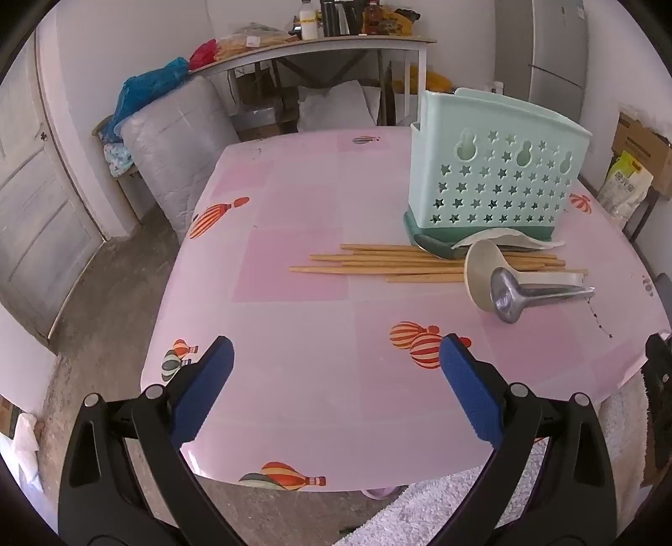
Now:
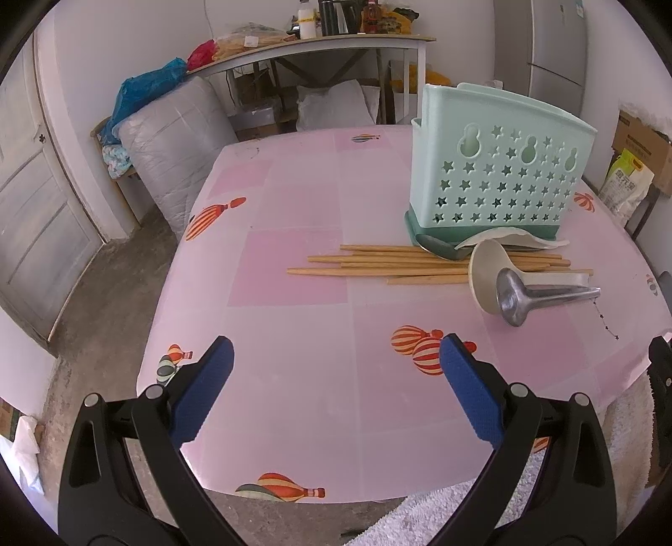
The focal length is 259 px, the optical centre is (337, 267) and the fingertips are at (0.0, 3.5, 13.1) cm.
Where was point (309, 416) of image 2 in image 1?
[311, 406]
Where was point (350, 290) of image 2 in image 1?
[351, 287]
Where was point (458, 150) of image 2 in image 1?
[455, 154]
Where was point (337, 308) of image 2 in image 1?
[338, 305]
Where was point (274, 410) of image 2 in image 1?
[277, 400]
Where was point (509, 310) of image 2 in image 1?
[503, 307]
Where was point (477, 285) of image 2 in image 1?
[472, 284]
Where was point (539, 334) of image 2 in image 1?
[534, 331]
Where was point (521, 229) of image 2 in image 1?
[515, 230]
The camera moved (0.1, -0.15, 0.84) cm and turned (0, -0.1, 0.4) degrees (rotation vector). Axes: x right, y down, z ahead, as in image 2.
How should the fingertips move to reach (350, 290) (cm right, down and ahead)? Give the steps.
Same point in image 1: (351, 287)
Lens distortion: small
Without the rotation = (351, 287) rotated by (0, 0.1, -0.4) degrees = (352, 287)
Shift in y = 287 - 290 = -3 px, too small to triangulate
Depth: about 20.0 cm
Right of the camera = (x - centre x) * depth / focal length = (350 - 337) * 20.0 / 259 = 1.0 cm
Down from the camera = (y - centre y) * depth / focal length = (290 - 267) * 20.0 / 259 = 1.8 cm
From the fingertips = (right, down, depth) - fingertips = (1.0, 1.8, 20.0) - (0.0, 3.5, 13.1) = (1.0, -1.7, 6.9) cm
Between the fingers? no
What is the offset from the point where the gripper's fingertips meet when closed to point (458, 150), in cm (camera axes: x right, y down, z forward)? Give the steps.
Same point in image 1: (455, 154)
Lens distortion: too large to triangulate
Depth: about 15.7 cm
Right of the camera: about 8.7 cm
Down from the camera: about -8.3 cm
From the fingertips = (right, down, depth) - fingertips = (8.7, -8.3, 15.7) - (0.0, 3.5, 13.1) = (8.7, -11.8, 2.6) cm
Between the fingers? no
